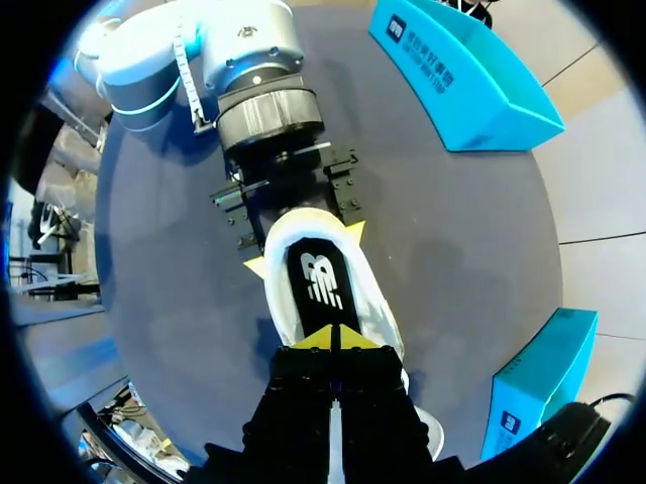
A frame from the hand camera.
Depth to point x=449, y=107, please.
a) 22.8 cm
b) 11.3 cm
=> a) 22.8 cm
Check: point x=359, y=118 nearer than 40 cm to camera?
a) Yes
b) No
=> a) Yes
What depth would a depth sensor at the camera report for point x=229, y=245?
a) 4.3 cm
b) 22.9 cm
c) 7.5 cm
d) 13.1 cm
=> b) 22.9 cm
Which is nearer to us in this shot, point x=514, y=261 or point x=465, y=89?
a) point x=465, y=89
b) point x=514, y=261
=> a) point x=465, y=89
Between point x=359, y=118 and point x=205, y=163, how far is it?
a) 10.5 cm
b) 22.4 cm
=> b) 22.4 cm
